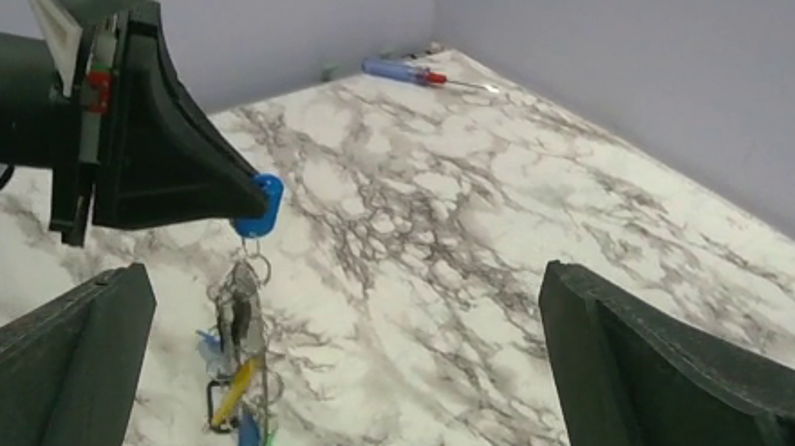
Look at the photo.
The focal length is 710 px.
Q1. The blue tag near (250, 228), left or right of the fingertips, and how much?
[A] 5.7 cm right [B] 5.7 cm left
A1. [B] 5.7 cm left

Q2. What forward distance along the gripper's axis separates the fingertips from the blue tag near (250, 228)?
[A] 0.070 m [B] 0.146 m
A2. [B] 0.146 m

